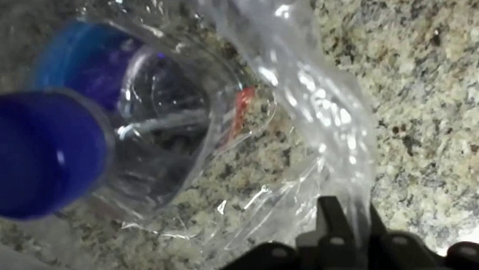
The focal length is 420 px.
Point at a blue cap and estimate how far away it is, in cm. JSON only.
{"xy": [27, 143], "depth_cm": 9.4}
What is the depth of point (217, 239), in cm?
29.6
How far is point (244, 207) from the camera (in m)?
0.287
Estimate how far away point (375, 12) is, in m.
0.244
